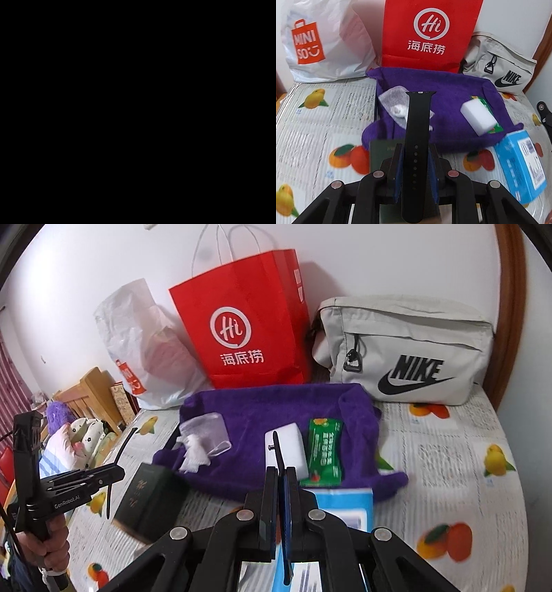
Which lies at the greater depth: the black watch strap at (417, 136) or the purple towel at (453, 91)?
The purple towel

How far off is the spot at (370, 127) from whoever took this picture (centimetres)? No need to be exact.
21 cm

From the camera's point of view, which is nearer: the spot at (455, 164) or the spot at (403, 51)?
The spot at (455, 164)

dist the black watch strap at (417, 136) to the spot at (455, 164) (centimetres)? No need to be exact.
16 cm

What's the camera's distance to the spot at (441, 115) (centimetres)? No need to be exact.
30 cm

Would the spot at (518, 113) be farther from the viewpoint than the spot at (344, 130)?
Yes

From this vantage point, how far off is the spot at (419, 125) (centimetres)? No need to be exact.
12 cm

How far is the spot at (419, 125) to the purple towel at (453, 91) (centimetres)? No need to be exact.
27 cm

